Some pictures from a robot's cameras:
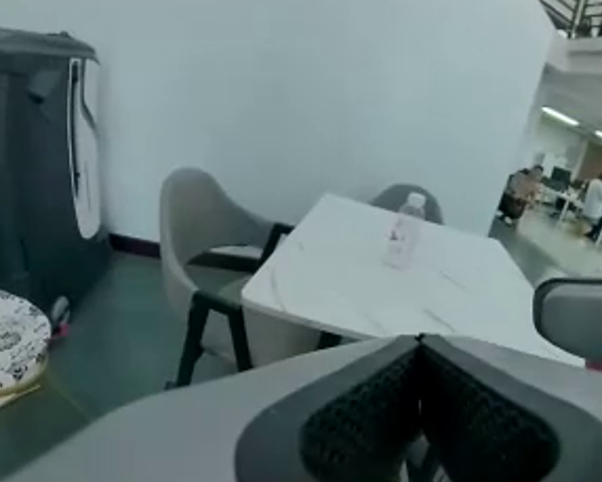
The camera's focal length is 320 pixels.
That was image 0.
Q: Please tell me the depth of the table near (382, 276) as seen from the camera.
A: 0.74 m
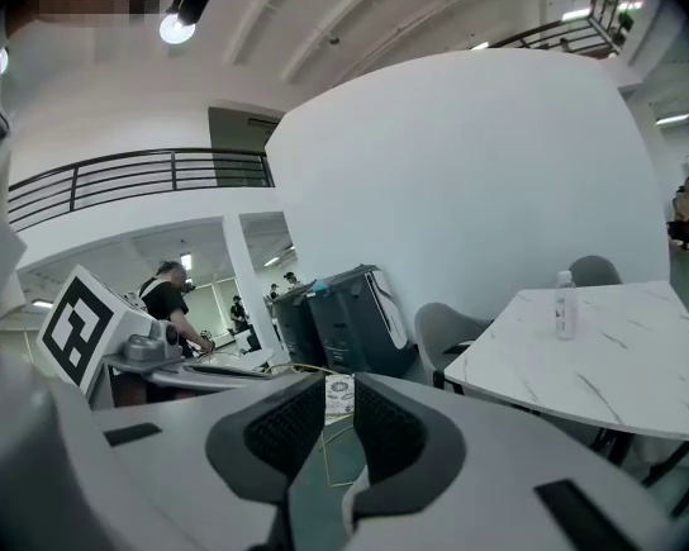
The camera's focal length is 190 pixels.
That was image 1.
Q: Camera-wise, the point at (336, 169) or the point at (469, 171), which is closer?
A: the point at (469, 171)
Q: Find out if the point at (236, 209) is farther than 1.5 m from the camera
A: yes
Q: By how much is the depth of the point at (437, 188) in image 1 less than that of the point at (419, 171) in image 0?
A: 0.41 m
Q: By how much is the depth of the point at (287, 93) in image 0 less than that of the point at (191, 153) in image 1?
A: 0.74 m
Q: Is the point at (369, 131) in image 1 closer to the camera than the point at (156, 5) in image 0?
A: no
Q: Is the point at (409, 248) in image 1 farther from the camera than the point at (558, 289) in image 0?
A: yes
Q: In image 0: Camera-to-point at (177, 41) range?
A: 1.39 m
